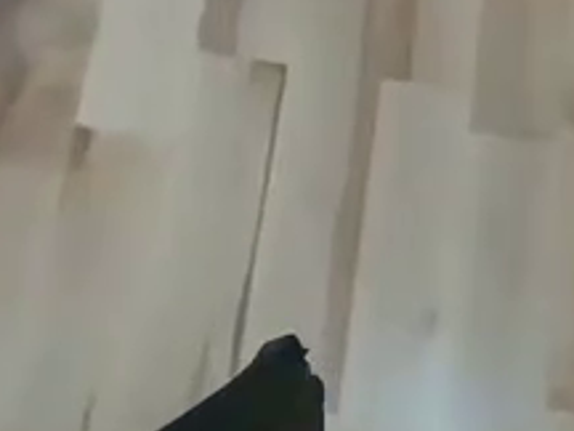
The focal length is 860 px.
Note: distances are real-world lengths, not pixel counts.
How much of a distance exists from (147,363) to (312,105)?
0.134 meters

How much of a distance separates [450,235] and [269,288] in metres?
0.083

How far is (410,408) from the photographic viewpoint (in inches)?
14.08

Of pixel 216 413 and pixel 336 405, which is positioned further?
pixel 336 405

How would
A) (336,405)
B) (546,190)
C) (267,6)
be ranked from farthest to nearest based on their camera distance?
1. (267,6)
2. (546,190)
3. (336,405)

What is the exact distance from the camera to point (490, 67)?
0.403 m

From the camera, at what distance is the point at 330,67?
404 millimetres

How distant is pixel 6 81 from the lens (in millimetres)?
406

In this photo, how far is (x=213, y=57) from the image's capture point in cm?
40.7

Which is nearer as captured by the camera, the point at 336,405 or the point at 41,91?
the point at 336,405

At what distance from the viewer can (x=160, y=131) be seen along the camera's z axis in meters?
0.397

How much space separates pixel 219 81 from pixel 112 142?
54 mm

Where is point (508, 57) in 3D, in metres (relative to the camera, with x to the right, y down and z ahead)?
(0.107, -0.076, 0.404)

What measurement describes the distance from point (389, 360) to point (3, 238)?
170mm

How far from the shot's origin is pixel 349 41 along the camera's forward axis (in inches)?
16.07

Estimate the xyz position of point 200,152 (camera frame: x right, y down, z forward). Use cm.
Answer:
(-3.7, -2.8, 39.3)

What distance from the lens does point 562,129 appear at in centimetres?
39.3

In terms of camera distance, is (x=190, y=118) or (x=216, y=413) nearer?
(x=216, y=413)

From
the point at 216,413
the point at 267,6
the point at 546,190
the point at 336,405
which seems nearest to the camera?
the point at 216,413

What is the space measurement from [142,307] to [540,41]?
0.729 ft

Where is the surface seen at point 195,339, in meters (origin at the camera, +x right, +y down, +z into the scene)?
(-0.037, 0.052, 0.369)

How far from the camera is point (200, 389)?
1.191ft

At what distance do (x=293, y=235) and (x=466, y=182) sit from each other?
0.269 ft
